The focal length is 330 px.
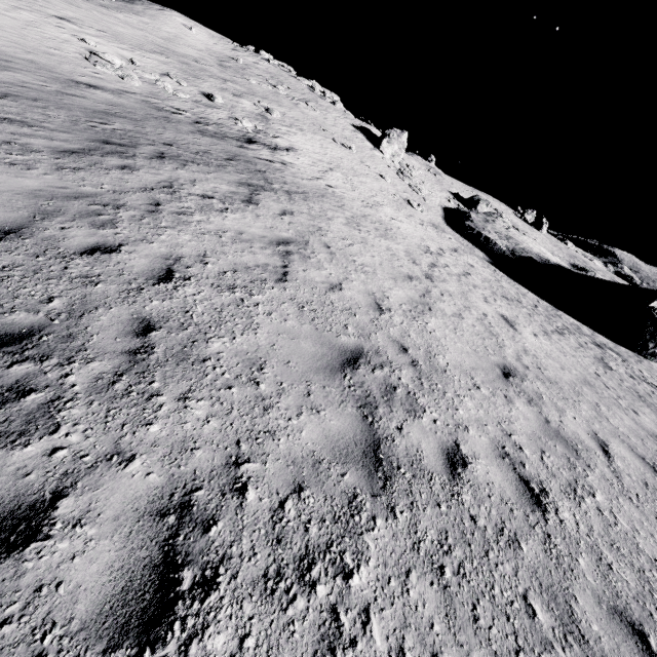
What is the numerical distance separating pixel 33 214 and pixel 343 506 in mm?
6239

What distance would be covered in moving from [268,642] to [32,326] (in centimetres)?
367

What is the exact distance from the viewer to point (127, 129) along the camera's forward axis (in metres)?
10.6

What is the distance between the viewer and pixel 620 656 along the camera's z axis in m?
2.77

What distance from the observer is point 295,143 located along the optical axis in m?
23.0

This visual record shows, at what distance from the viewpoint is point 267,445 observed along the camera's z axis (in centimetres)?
324

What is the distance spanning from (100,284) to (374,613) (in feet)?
15.5

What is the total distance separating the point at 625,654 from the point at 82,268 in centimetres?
713

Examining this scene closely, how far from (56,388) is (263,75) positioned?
44524 mm

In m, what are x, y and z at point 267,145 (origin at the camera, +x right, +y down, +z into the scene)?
(-3.56, -10.68, 19.14)

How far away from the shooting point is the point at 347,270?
26.4 ft

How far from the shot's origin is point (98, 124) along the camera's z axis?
9938 mm

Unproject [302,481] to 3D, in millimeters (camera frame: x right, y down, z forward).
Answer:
(-243, 1425, 3051)

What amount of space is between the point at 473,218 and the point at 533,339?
26677 millimetres

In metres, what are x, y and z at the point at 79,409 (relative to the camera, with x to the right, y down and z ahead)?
(-2.18, 0.71, 2.88)

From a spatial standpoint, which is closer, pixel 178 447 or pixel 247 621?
pixel 247 621

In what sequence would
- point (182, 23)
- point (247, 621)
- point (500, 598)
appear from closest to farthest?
point (247, 621) → point (500, 598) → point (182, 23)

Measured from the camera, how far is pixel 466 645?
245 centimetres

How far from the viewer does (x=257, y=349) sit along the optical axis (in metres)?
4.41

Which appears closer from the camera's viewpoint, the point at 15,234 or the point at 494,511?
the point at 494,511

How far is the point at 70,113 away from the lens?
32.3ft

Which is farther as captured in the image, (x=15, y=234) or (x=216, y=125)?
(x=216, y=125)

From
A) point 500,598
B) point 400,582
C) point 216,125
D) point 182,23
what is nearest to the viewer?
point 400,582
